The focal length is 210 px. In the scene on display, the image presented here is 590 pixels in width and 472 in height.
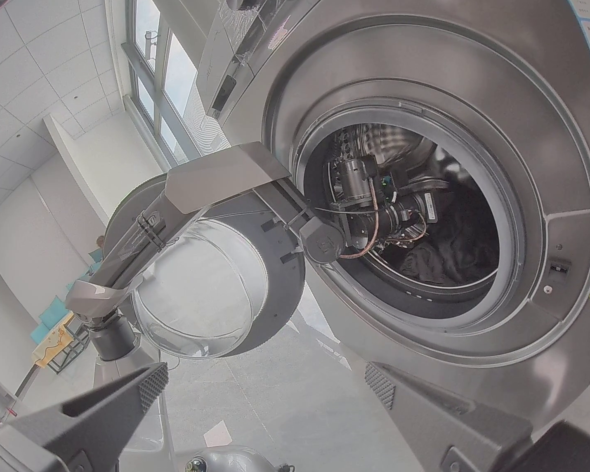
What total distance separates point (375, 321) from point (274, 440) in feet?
1.490

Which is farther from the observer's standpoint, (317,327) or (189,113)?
(189,113)

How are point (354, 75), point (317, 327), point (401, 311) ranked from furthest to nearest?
point (317, 327), point (401, 311), point (354, 75)

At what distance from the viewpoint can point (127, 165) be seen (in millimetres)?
2874

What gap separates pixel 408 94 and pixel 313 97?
0.108m

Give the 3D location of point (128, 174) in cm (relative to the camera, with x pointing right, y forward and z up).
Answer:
(-273.8, 289.5, 110.8)

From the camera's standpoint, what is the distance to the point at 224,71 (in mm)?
269

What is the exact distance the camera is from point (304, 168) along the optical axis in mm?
307

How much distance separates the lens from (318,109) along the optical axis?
0.227m

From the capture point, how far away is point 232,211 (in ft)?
1.241

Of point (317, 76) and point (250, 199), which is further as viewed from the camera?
point (250, 199)

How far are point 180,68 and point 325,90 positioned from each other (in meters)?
2.197

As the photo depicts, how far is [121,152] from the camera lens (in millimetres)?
2802

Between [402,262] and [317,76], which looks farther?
[402,262]

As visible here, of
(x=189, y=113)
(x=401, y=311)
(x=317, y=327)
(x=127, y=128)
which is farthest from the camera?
(x=127, y=128)

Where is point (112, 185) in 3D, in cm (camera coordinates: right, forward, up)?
(-296.8, 276.0, 92.7)

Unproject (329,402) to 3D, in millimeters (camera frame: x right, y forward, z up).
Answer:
(111, 501, -464)

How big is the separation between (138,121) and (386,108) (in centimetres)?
408.6

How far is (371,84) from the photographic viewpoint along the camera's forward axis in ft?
0.544

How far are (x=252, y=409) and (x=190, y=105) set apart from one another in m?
2.470

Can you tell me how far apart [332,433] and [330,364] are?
21.9 cm

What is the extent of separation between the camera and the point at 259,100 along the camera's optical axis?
27.4cm

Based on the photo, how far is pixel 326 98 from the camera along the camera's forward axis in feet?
0.689
